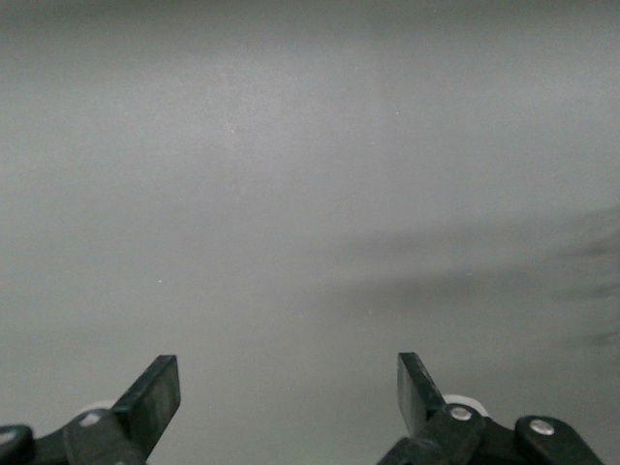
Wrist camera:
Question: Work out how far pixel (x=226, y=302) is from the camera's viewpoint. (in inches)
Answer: 22.4 in

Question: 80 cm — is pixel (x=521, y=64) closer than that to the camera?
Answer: Yes

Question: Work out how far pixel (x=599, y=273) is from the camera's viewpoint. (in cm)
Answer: 54.7 cm

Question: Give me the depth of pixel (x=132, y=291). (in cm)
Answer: 57.0 cm

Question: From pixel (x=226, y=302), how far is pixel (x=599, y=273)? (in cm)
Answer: 55.5 cm

